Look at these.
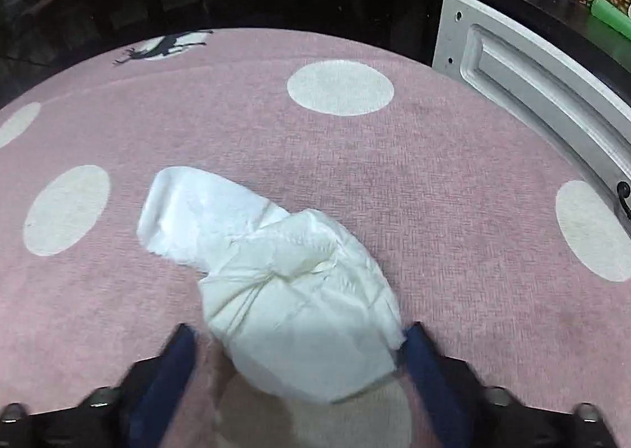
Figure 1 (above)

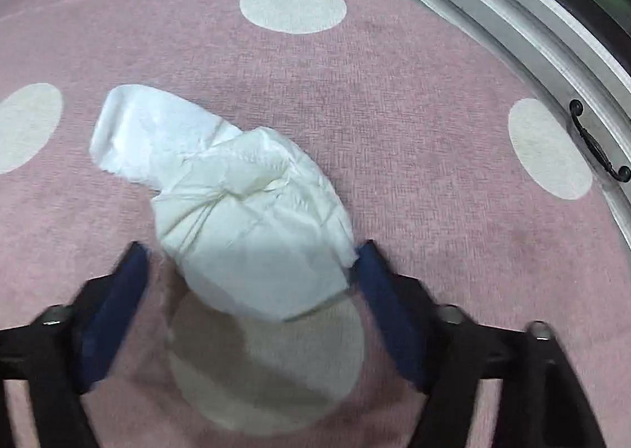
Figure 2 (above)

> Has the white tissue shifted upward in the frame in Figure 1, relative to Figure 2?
no
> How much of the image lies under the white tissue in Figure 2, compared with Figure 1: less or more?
more
